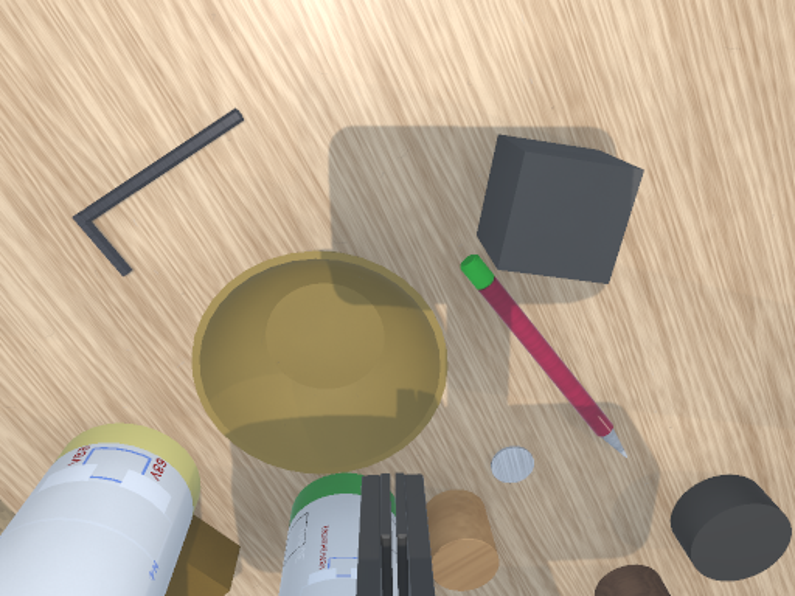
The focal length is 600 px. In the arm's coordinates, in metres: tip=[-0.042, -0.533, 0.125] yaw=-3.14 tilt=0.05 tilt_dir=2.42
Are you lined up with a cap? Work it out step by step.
Cap: at (730, 528)
Where the gripper would land: (377, 293)
Gap right in the image ≈ 0.169 m
Gap up in the image ≈ -0.126 m
Image right, in the arm's axes = (cos(yaw), sin(yaw)) = (cos(-3.14), sin(-3.14)) = (-1.000, -0.002)
Image up, in the arm's axes = (-sin(yaw), cos(yaw)) = (0.002, -1.000)
Move = gap right × image right + gap up × image up = 0.169 × (-1.000, -0.002) + (-0.126) × (0.002, -1.000) = (-0.169, 0.126) m
New position = tip + move = (-0.042, -0.533) + (-0.169, 0.126) = (-0.211, -0.407) m
Length of the move = √((-0.169)² + 0.126²) = 0.211 m
Lined up (within 0.02 m)? 0.211 ≥ 0.02, so no
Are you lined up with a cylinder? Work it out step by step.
Cylinder: at (460, 540)
Where the gripper would land: (377, 293)
Gap right in the image ≈ 0.034 m
Gap up in the image ≈ -0.112 m
Image right, in the arm's axes = (cos(yaw), sin(yaw)) = (cos(-3.14), sin(-3.14)) = (-1.000, -0.002)
Image up, in the arm's axes = (-sin(yaw), cos(yaw)) = (0.002, -1.000)
Move = gap right × image right + gap up × image up = 0.034 × (-1.000, -0.002) + (-0.112) × (0.002, -1.000) = (-0.034, 0.112) m
New position = tip + move = (-0.042, -0.533) + (-0.034, 0.112) = (-0.076, -0.421) m
Length of the move = √((-0.034)² + 0.112²) = 0.117 m
Lined up (within 0.02 m)? 0.117 ≥ 0.02, so no
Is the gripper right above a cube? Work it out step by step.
Cube: at (556, 208)
Where the gripper would land: (377, 293)
Gap right in the image ≈ 0.061 m
Gap up in the image ≈ 0.043 m
Image right, in the arm's axes = (cos(yaw), sin(yaw)) = (cos(-3.14), sin(-3.14)) = (-1.000, -0.002)
Image up, in the arm's axes = (-sin(yaw), cos(yaw)) = (0.002, -1.000)
Move = gap right × image right + gap up × image up = 0.061 × (-1.000, -0.002) + 0.043 × (0.002, -1.000) = (-0.061, -0.043) m
New position = tip + move = (-0.042, -0.533) + (-0.061, -0.043) = (-0.103, -0.576) m
Length of the move = √((-0.061)² + (-0.043)²) = 0.075 m
Lined up (within 0.02 m)? 0.075 ≥ 0.02, so no
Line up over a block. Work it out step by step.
Block: at (204, 562)
Where the gripper would land: (377, 293)
Gap right in the image ≈ -0.086 m
Gap up in the image ≈ -0.129 m
Image right, in the arm's axes = (cos(yaw), sin(yaw)) = (cos(-3.14), sin(-3.14)) = (-1.000, -0.002)
Image up, in the arm's axes = (-sin(yaw), cos(yaw)) = (0.002, -1.000)
Move = gap right × image right + gap up × image up = -0.086 × (-1.000, -0.002) + (-0.129) × (0.002, -1.000) = (0.086, 0.129) m
New position = tip + move = (-0.042, -0.533) + (0.086, 0.129) = (0.044, -0.404) m
Length of the move = √(0.086² + 0.129²) = 0.155 m
Lined up to begin with (within 0.02 m)? 0.155 ≥ 0.02, so no
